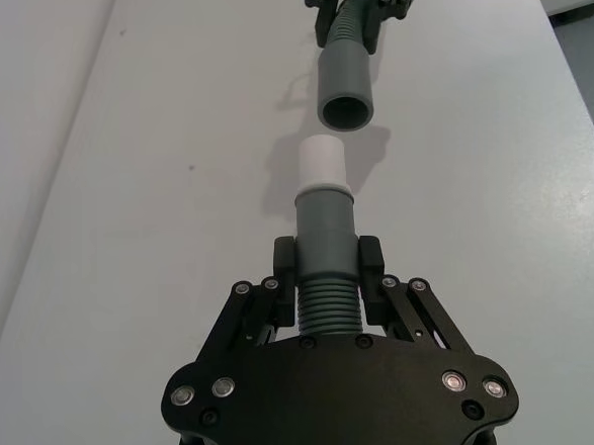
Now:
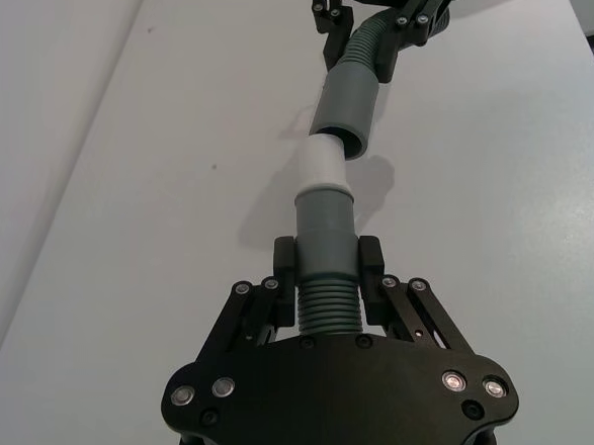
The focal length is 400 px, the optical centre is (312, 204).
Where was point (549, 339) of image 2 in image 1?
[517, 318]
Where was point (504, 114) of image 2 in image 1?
[471, 100]
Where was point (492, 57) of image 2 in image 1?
[458, 42]
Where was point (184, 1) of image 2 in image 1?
[155, 1]
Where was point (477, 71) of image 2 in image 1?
[444, 57]
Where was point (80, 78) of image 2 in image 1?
[53, 86]
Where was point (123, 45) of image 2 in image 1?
[96, 49]
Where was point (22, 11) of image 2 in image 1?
out of view
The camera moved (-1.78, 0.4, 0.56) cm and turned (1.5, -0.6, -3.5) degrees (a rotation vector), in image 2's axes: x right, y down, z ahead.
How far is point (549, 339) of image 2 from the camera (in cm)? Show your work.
Same point in image 1: (517, 318)
Lens distortion: small
Corrected for the turn = (517, 318) rotated by (-1.5, 0.6, 3.5) degrees = (516, 343)
Parallax in x = 516 − 549 = -33 px
Pixels from centre = 516 − 312 = 204 px
Depth = (focal length × move right − pixels from centre × move ahead) ÷ parallax = (400 × (-1.78) − 204 × 0.56) ÷ (-33) = (-712 − 114.24) ÷ (-33) = -826.24 ÷ (-33) = 25.0 cm
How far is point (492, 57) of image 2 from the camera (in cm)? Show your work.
Same point in image 1: (458, 42)
Lens distortion: small
Corrected for the turn = (458, 42) rotated by (-1.5, 0.6, 3.5) degrees = (471, 63)
Parallax in x = 471 − 492 = -21 px
Pixels from centre = 471 − 312 = 159 px
Depth = (focal length × move right − pixels from centre × move ahead) ÷ parallax = (400 × (-1.78) − 159 × 0.56) ÷ (-21) = (-712 − 89.04) ÷ (-21) = -801.04 ÷ (-21) = 38.1 cm
